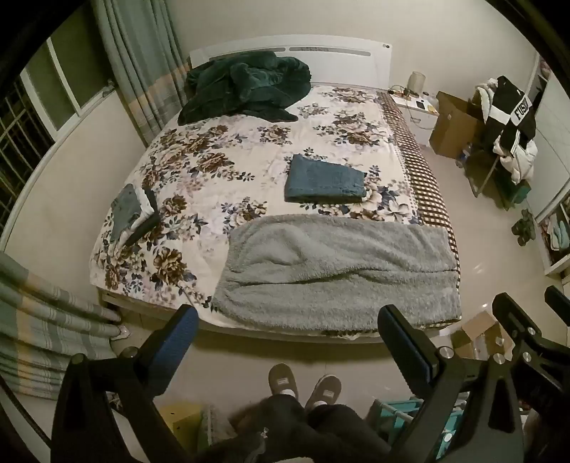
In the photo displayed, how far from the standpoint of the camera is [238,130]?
1.03 m

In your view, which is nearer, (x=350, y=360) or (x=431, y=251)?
(x=431, y=251)

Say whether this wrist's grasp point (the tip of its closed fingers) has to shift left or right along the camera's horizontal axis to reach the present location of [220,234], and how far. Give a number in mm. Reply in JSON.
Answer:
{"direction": "left", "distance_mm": 229}

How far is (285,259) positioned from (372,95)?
141.7cm

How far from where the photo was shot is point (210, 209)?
792 millimetres

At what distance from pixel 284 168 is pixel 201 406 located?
118.1 cm

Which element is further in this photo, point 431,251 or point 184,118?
point 184,118

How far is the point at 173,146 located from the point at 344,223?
1003mm

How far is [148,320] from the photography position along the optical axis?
3.325 feet

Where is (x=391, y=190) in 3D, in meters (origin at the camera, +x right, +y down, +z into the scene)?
(0.416, -0.203, 0.778)

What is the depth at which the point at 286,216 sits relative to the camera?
29.29 inches

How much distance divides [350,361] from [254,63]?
71.48 inches

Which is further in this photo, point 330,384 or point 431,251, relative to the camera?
point 330,384

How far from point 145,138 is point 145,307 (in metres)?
1.20

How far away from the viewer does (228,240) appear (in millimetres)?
725

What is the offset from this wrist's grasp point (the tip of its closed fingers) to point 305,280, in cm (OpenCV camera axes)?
(5.7, 8.0, 51.8)

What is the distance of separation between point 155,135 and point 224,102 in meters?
0.60

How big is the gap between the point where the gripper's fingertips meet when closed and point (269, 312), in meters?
0.52

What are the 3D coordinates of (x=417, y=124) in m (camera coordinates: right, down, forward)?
(1.060, -0.950, 1.337)

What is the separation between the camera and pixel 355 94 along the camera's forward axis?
1.25m

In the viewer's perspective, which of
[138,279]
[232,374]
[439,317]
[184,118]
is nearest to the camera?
[439,317]

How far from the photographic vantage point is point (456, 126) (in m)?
1.21

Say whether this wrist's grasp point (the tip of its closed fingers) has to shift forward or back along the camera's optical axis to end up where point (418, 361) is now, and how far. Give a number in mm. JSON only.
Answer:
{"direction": "back", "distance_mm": 59}

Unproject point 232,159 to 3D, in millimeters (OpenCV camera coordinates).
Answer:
(-241, -375, 918)

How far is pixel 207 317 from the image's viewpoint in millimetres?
625

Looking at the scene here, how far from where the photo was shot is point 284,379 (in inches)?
32.79

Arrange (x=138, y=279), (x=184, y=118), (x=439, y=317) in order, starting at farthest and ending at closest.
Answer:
(x=184, y=118) > (x=138, y=279) > (x=439, y=317)
